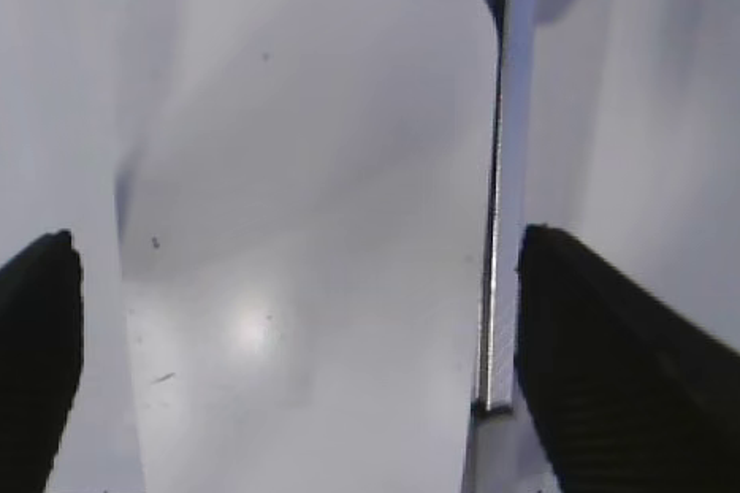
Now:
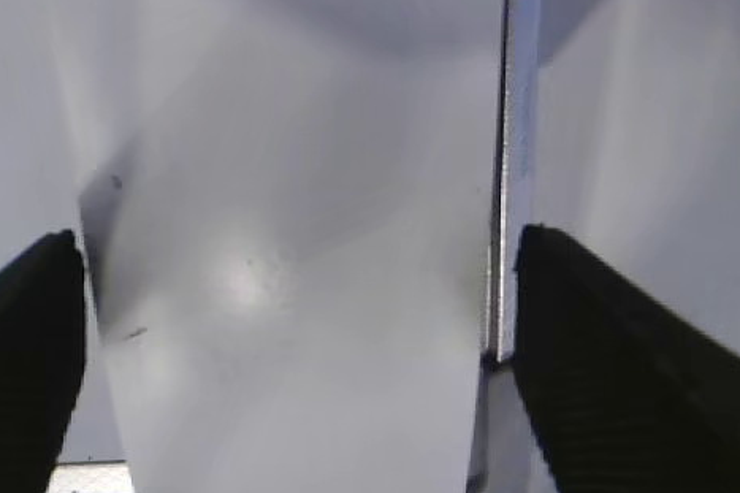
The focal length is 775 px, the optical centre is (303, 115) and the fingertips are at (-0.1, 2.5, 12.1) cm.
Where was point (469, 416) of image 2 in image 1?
[459, 458]
